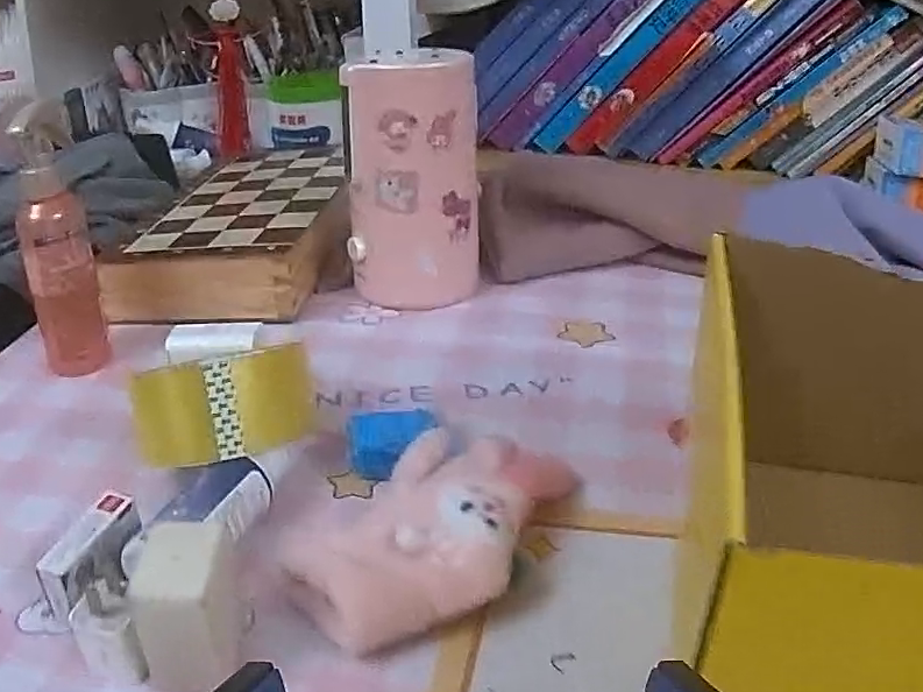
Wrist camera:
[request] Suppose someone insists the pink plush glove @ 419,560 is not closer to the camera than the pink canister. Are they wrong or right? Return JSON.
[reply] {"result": "wrong"}
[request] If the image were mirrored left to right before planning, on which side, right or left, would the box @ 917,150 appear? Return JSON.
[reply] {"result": "left"}
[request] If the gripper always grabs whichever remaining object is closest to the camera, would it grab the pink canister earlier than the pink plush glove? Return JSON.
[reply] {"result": "no"}
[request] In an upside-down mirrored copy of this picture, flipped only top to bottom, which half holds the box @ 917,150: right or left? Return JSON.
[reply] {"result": "right"}
